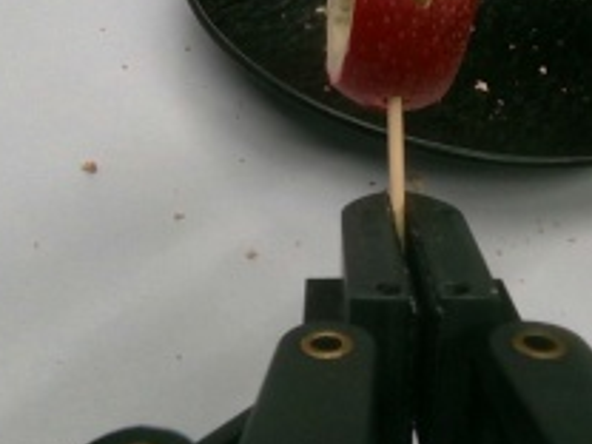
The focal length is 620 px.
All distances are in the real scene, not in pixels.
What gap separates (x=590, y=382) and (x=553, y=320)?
4.21 inches

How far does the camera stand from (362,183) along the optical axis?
187 millimetres

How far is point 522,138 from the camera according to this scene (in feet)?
0.582

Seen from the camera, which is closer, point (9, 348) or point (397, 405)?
point (397, 405)

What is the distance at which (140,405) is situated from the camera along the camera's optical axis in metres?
0.140

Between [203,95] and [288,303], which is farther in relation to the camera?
[203,95]

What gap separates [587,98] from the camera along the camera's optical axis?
0.663 ft

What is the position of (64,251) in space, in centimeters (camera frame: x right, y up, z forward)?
(-6.0, -0.8, 16.5)

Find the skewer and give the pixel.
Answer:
(391, 146)

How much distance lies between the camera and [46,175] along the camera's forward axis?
180 mm

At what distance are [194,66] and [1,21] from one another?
0.240ft

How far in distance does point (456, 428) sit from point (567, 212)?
5.08 inches

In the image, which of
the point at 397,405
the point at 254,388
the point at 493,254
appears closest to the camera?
the point at 397,405

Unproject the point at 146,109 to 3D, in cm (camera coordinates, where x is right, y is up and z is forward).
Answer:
(-4.8, 3.6, 20.1)

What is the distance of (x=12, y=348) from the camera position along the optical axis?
5.78 inches

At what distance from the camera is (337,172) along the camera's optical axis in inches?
7.47

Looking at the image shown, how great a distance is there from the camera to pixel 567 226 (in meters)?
0.182

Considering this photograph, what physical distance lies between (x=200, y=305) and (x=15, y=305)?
0.044 m
